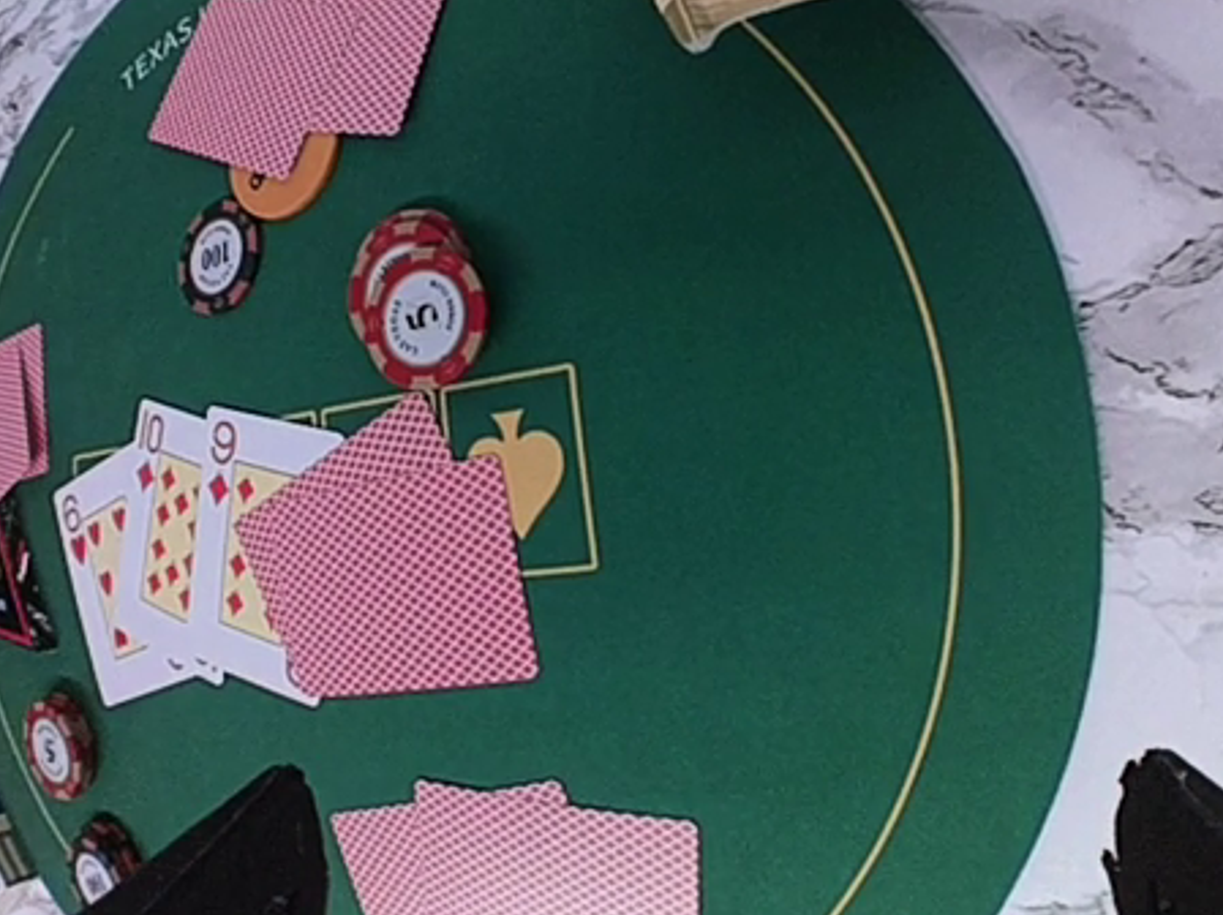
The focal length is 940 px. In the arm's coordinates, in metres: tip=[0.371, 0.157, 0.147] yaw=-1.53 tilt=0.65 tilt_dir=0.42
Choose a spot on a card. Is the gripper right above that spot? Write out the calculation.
Card: at (254, 450)
Going straight down, the gripper lands at: (869, 638)
Gap right in the image ≈ -0.194 m
Gap up in the image ≈ 0.049 m
Image right, in the arm's axes = (cos(yaw), sin(yaw)) = (cos(-1.53), sin(-1.53)) = (0.041, -0.999)
Image up, in the arm's axes = (-sin(yaw), cos(yaw)) = (0.999, 0.041)
Move = gap right × image right + gap up × image up = -0.194 × (0.041, -0.999) + 0.049 × (0.999, 0.041) = (0.041, 0.196) m
Goal = tip + move = (0.371, 0.157) + (0.041, 0.196) = (0.412, 0.353) m
Length of the move = √(0.041² + 0.196²) = 0.200 m
Lined up (within 0.02 m)? 0.200 ≥ 0.02, so no
